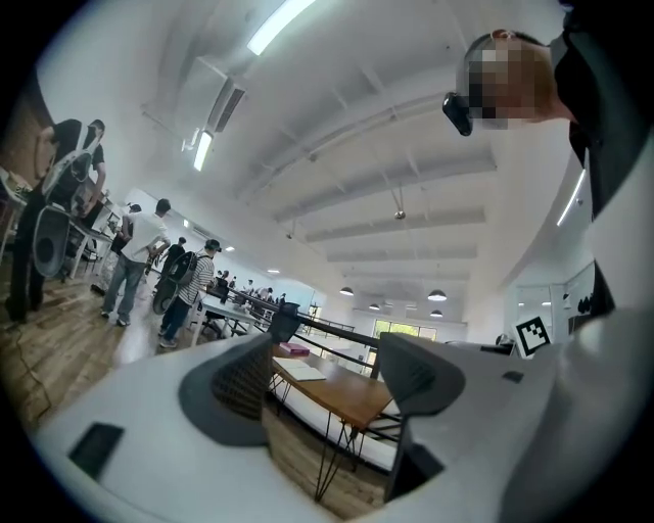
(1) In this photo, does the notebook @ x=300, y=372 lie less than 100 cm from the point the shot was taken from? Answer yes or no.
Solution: yes
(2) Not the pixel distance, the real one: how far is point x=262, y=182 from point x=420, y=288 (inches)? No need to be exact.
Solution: about 252 in
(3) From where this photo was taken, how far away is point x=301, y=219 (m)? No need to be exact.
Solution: about 4.64 m
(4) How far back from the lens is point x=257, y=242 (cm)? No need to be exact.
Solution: about 450 cm
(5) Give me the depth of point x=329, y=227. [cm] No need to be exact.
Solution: about 474 cm
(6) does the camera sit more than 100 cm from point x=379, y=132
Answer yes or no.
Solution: yes
